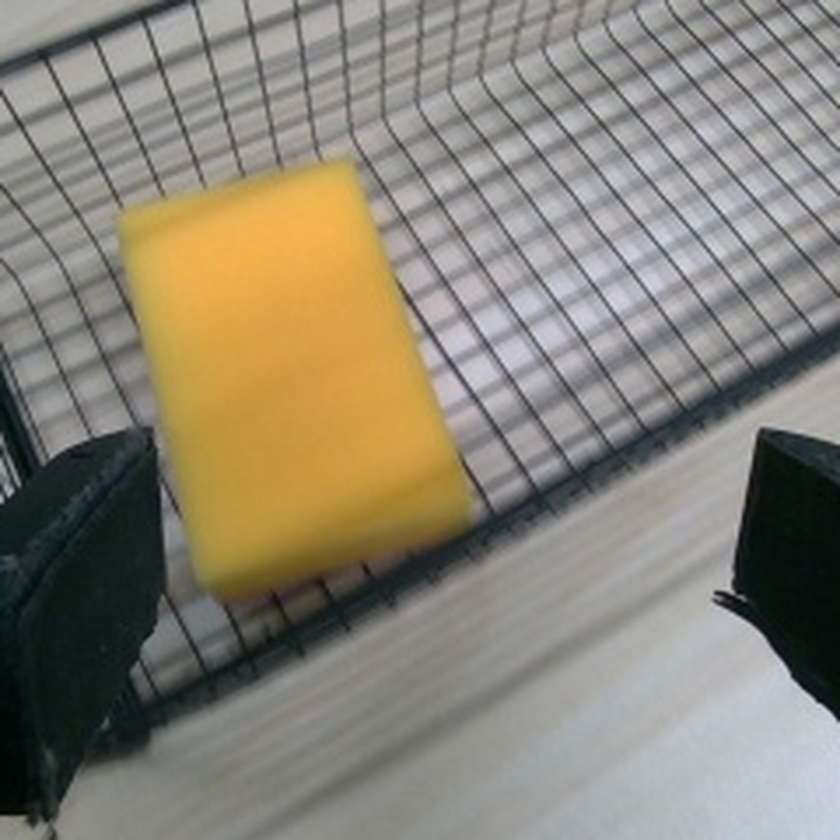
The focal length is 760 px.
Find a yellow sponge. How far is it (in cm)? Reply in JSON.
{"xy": [320, 481], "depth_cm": 17.7}
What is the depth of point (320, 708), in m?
0.197
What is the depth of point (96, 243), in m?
0.240
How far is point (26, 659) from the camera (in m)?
0.063
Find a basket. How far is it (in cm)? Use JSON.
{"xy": [687, 187], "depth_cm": 25.0}
